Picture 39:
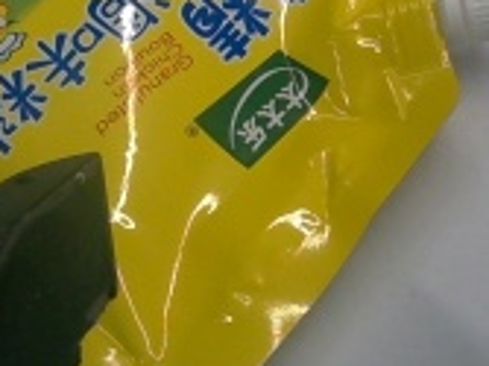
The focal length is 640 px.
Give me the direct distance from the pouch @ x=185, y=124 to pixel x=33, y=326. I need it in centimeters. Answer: 9.0
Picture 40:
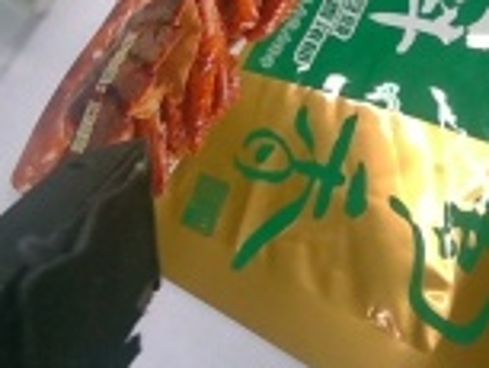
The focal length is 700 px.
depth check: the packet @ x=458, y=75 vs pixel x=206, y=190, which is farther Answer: pixel x=206, y=190
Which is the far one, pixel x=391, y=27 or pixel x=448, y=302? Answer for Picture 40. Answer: pixel x=391, y=27
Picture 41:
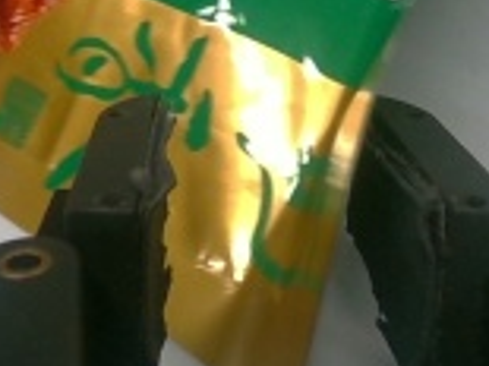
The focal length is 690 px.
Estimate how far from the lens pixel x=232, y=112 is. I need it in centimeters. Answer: 13.9
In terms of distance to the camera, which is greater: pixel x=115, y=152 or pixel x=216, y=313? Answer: pixel x=216, y=313
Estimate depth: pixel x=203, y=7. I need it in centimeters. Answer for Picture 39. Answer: 17.5
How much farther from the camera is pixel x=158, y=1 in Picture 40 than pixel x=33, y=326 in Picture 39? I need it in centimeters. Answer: 16.1
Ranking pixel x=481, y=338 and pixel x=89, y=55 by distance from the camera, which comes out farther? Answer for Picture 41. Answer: pixel x=89, y=55
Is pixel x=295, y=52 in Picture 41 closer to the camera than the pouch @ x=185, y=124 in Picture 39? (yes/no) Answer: Yes.
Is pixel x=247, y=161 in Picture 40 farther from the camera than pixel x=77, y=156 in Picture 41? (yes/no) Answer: Yes.
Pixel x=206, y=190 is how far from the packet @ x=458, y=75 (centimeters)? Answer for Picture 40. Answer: 7.4
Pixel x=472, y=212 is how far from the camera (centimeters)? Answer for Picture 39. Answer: 15.9
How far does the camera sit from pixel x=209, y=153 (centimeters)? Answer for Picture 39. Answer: 15.7
